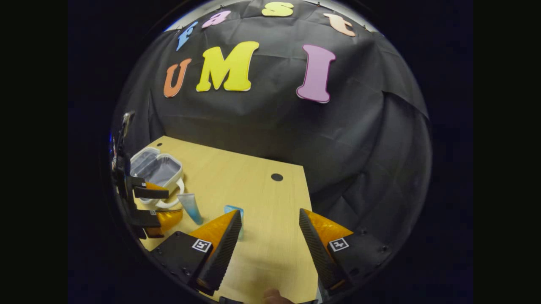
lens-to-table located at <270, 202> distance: 479 mm
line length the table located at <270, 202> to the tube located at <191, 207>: 280 mm
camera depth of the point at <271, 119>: 626 mm
